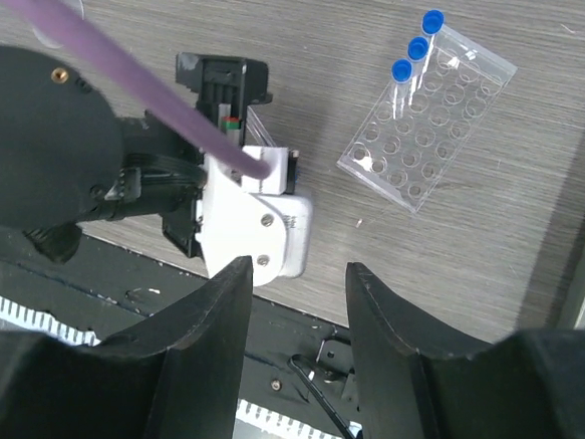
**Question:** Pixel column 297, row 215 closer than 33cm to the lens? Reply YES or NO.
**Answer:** YES

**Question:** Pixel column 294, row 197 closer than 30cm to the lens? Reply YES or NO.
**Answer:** YES

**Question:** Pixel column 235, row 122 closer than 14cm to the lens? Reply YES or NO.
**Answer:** NO

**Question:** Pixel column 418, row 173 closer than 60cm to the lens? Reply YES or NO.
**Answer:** YES

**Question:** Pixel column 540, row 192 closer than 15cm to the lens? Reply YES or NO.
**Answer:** NO

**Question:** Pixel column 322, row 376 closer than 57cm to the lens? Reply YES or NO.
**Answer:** YES

